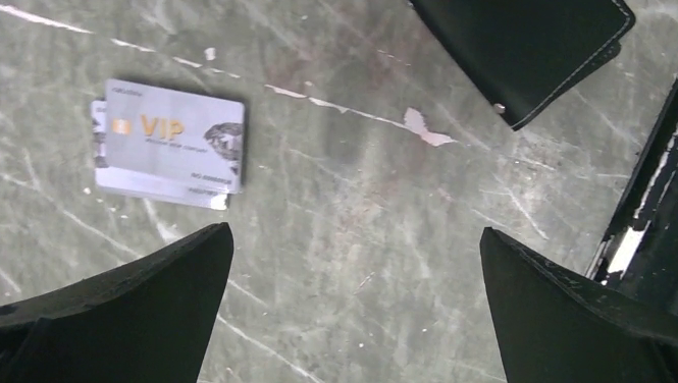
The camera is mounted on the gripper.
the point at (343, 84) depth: 25.5 cm
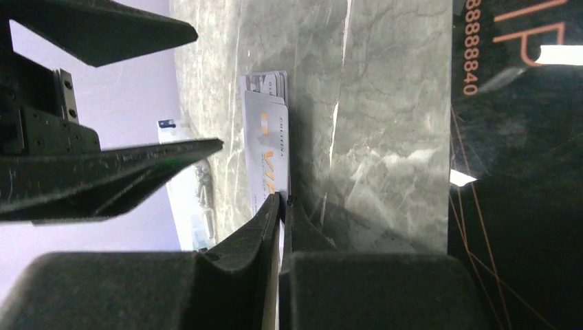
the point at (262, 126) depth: 15.7 cm
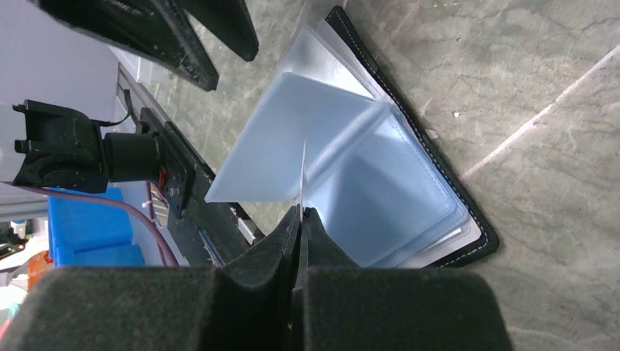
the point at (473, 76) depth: 13.6 cm
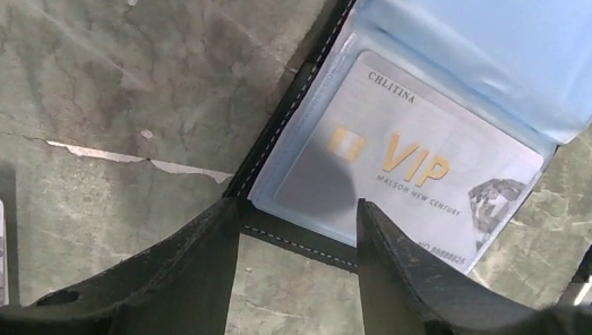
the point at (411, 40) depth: 13.8 cm
